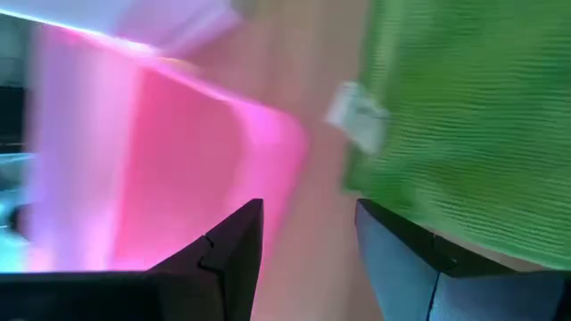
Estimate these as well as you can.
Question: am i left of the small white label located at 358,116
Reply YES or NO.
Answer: YES

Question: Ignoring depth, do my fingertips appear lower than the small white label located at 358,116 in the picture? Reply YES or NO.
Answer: YES

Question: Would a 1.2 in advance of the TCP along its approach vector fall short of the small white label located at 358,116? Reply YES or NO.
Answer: YES

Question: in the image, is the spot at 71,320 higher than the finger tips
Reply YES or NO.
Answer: NO

